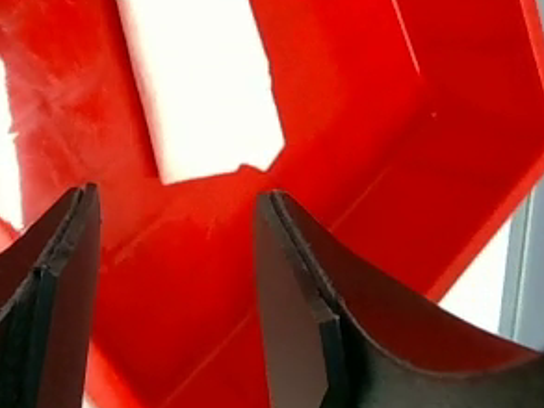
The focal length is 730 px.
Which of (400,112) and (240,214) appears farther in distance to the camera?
(400,112)

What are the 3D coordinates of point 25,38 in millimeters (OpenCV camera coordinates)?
(-101, -68, 284)

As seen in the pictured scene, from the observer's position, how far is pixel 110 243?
33.1cm

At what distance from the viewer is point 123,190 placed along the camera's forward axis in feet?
1.082

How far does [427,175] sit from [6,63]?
26.3cm

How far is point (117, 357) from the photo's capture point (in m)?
0.345

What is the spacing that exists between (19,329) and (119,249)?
25.5 centimetres

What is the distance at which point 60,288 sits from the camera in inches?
3.91

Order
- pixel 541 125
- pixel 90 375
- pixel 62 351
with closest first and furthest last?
1. pixel 62 351
2. pixel 90 375
3. pixel 541 125

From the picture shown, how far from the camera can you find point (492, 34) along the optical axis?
1.352ft

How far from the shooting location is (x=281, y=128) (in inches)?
15.20

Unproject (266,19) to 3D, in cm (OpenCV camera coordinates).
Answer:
(-0.3, -9.4, 36.5)

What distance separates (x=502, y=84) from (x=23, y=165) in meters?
0.280

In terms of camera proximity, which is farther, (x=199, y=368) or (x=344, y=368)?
(x=199, y=368)

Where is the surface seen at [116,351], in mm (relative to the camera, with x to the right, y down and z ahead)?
(-73, 69, 344)

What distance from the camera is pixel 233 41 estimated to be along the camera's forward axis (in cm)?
32.9

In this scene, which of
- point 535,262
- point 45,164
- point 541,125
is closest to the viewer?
point 45,164

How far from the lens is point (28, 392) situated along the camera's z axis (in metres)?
0.083

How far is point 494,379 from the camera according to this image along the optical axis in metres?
0.045

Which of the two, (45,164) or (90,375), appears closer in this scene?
(90,375)

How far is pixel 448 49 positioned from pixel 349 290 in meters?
0.366

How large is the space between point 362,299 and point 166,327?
0.916 feet

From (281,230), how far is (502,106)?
358 mm
